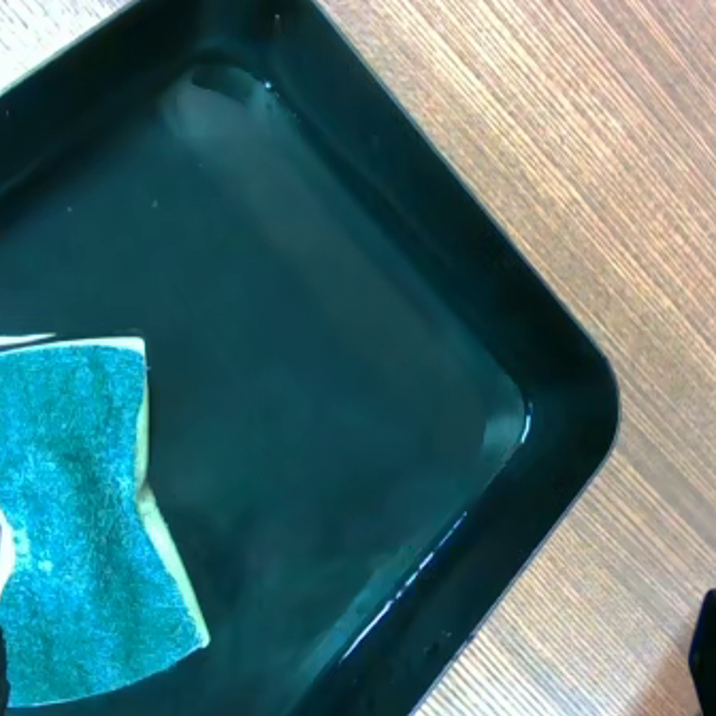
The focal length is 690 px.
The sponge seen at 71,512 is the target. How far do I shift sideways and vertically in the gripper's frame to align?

2.7 in left and 1.2 in down

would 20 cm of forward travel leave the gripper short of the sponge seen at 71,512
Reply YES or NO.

NO

